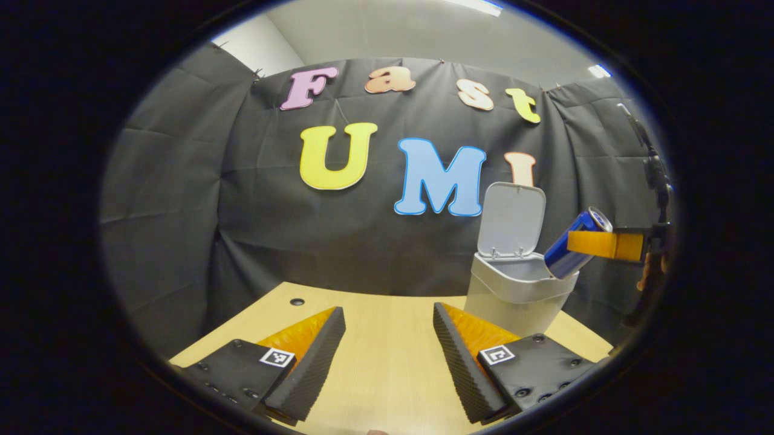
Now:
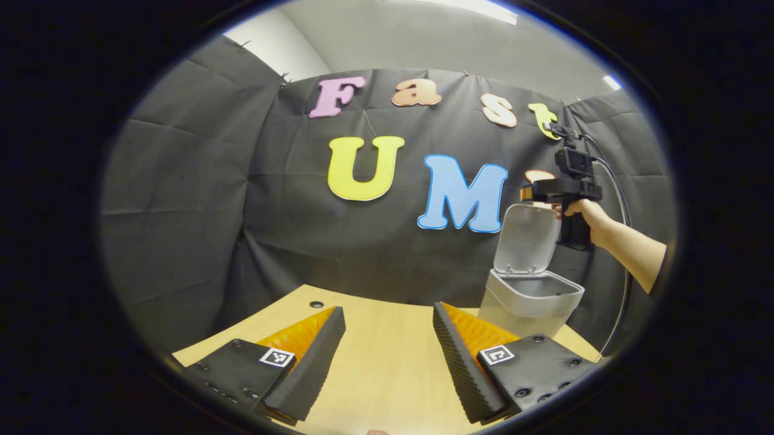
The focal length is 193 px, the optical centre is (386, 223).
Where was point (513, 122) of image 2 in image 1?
[489, 105]
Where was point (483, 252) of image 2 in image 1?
[465, 236]
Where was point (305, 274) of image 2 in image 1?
[284, 271]
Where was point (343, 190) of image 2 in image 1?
[316, 180]
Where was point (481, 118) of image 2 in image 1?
[457, 102]
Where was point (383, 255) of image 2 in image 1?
[361, 245]
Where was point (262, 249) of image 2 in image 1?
[239, 248]
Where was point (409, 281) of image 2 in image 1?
[391, 271]
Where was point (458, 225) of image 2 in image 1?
[437, 209]
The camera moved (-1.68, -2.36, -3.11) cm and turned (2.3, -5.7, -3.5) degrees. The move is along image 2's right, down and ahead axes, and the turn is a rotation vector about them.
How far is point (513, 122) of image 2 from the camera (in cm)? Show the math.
Match in image 1: (489, 105)
Lens distortion: too large to triangulate
Depth ~ 66.2 cm
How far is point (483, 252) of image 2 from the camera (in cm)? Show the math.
Match in image 1: (465, 236)
Lens distortion: too large to triangulate
Depth ~ 72.9 cm
